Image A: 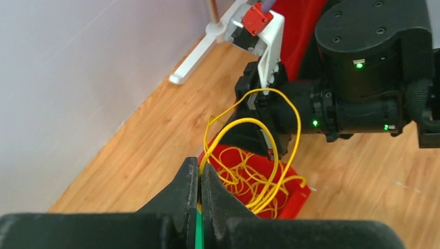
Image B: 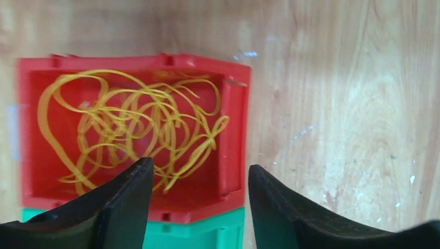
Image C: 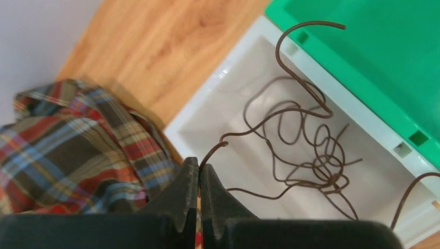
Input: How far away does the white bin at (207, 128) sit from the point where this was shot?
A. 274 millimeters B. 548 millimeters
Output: A. 274 millimeters
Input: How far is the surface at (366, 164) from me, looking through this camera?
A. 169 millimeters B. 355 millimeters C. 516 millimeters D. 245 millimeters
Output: D. 245 millimeters
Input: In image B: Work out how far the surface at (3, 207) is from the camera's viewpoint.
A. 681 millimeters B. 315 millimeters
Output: B. 315 millimeters
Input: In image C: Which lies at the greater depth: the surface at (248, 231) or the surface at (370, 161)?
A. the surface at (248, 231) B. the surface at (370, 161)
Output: B. the surface at (370, 161)
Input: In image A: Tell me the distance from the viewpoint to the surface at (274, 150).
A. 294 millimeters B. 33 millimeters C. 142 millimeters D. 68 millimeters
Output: A. 294 millimeters
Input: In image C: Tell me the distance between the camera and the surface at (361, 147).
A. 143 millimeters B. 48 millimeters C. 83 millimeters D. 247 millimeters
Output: D. 247 millimeters
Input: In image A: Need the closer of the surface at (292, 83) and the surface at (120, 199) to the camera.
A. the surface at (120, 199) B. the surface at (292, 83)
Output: B. the surface at (292, 83)
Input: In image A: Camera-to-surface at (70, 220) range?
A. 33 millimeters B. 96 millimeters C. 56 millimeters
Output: A. 33 millimeters
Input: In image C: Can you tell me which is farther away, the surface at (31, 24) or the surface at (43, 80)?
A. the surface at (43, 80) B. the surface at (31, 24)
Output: A. the surface at (43, 80)
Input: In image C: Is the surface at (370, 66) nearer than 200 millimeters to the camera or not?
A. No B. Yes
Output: A. No
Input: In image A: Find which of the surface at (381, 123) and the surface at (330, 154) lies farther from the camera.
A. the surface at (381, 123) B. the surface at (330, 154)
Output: B. the surface at (330, 154)
